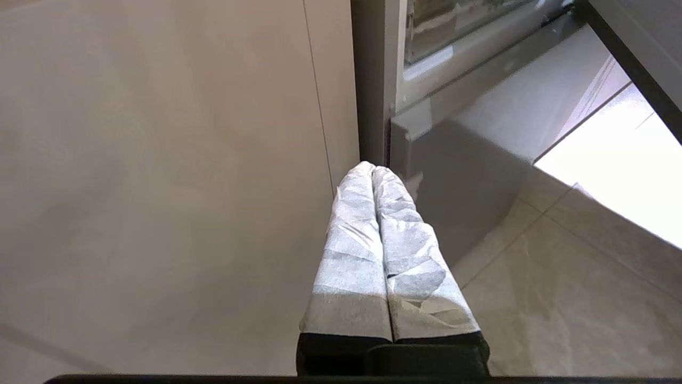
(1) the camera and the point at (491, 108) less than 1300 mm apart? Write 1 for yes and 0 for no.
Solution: 1
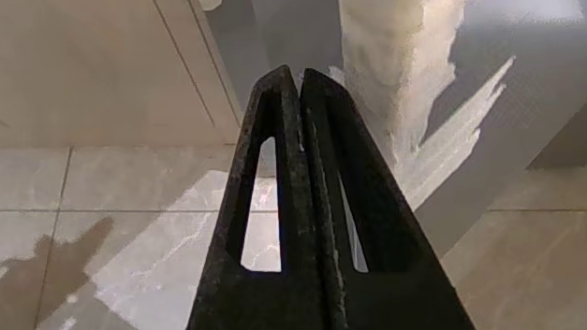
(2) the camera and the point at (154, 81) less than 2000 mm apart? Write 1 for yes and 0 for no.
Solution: 1
